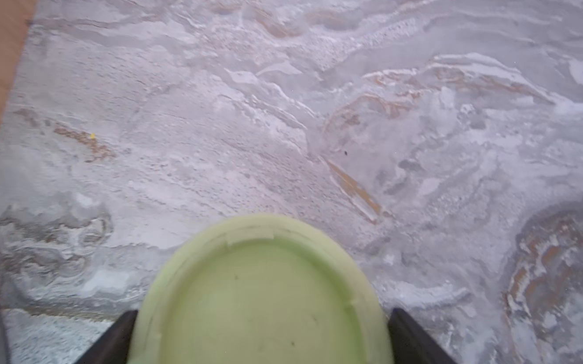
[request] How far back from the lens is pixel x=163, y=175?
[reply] Approximately 0.226 m
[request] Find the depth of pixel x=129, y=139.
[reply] Approximately 0.236 m
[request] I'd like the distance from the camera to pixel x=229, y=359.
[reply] Approximately 0.096 m
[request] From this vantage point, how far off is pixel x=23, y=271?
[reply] Approximately 0.208 m
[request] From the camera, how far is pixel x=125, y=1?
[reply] Approximately 0.282 m
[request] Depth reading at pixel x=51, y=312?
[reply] Approximately 0.200 m
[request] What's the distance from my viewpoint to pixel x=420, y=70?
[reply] Approximately 0.242 m
